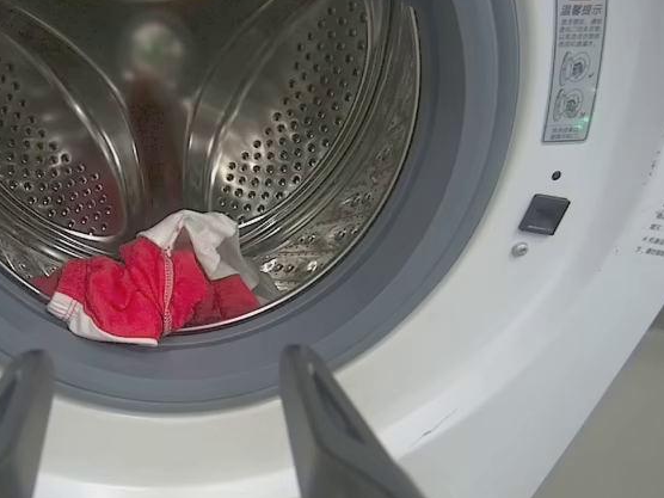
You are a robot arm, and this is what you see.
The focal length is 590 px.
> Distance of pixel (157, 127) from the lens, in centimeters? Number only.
63.9
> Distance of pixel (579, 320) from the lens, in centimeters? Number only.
40.1
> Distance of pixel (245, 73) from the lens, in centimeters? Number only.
64.6
